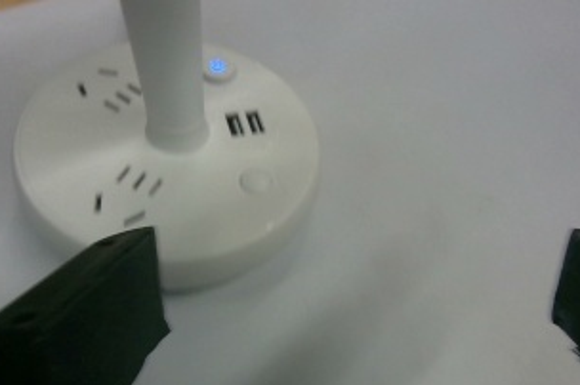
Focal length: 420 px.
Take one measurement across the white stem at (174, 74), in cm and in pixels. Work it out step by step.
Physical span ≈ 1.9 cm
Edge pixels: (141, 76), (202, 73)
Apparent span = √((202 − 141)² + (76 − 73)²) = 61 px
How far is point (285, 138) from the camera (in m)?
0.17
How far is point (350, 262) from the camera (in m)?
0.18
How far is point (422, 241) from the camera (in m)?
0.20
